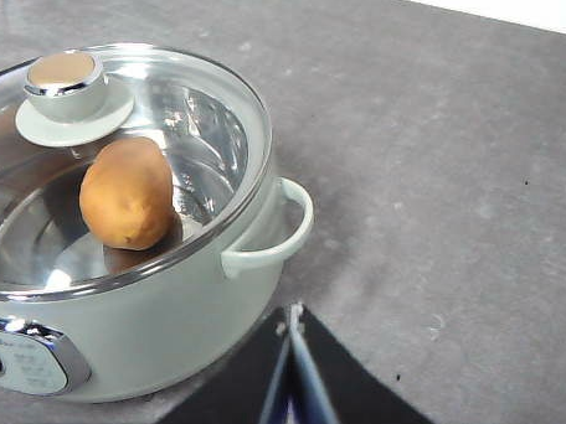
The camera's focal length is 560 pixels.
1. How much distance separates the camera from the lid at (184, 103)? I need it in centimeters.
~43.8 cm
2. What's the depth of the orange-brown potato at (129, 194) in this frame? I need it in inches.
~15.1 in
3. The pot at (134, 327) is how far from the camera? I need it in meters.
~0.316 m
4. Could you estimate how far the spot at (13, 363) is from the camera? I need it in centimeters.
~31.7 cm
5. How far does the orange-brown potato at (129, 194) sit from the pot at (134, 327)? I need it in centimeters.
~10.5 cm
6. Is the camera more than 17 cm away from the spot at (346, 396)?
No
